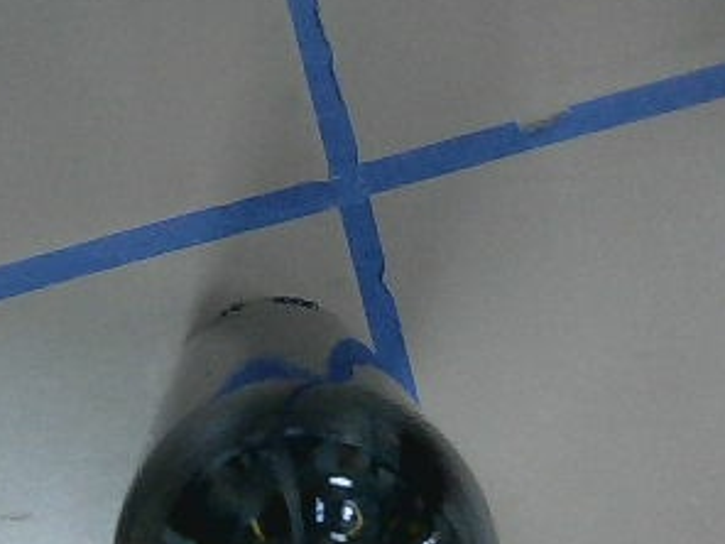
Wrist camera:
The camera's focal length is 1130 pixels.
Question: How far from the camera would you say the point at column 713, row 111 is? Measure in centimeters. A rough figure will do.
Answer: Approx. 36 cm.

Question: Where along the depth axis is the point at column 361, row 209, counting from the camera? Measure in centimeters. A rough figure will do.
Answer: Approx. 35 cm.

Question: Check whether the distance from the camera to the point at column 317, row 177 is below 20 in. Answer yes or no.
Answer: Yes.

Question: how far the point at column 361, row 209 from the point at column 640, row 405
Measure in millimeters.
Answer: Approx. 110 mm.

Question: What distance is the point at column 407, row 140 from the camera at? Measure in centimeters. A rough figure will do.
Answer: Approx. 35 cm.

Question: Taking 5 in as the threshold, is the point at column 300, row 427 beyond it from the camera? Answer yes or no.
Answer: Yes.

